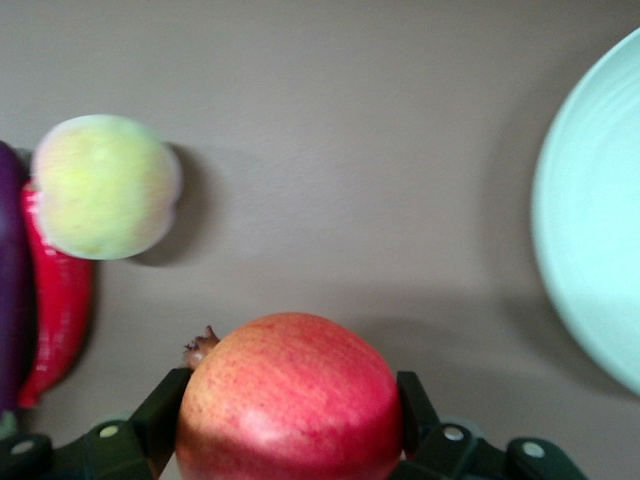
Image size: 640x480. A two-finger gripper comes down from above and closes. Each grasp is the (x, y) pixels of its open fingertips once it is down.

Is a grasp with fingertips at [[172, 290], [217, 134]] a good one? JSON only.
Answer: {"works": false, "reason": "misses"}

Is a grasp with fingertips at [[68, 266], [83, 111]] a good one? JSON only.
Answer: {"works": true}

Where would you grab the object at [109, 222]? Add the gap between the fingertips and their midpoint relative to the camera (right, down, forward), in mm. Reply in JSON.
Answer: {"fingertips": [[94, 267], [123, 109]], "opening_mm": 90, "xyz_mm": [-120, -30, 216]}

